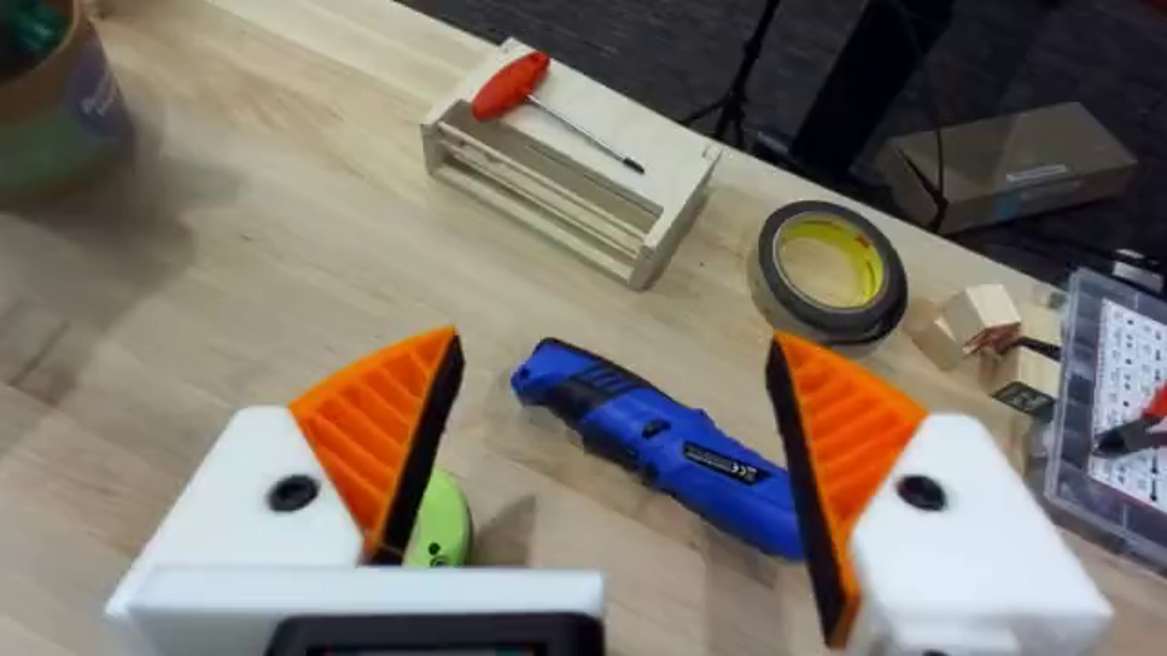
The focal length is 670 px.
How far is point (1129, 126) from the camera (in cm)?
200.0
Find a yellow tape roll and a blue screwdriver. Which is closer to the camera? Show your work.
Yellow tape roll: at (830, 265), depth ≈ 50.2 cm
Blue screwdriver: at (660, 449), depth ≈ 37.6 cm
Comparison: 37.6 < 50.2
Closer to the camera: blue screwdriver
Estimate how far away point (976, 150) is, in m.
1.702
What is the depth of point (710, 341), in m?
0.460
